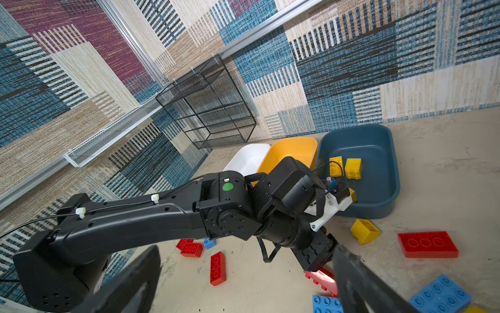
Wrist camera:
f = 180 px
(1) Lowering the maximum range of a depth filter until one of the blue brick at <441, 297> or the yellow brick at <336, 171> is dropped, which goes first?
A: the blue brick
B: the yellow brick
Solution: B
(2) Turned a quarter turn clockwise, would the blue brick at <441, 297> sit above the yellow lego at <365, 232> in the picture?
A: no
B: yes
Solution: A
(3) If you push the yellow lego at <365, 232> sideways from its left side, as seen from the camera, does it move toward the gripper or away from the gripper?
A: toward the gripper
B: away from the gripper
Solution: B
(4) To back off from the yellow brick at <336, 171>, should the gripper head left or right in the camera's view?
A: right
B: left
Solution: B
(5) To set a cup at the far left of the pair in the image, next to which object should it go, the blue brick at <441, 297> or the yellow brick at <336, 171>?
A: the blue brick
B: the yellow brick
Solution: B
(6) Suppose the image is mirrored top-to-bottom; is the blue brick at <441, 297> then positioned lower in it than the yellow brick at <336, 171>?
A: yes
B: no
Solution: B
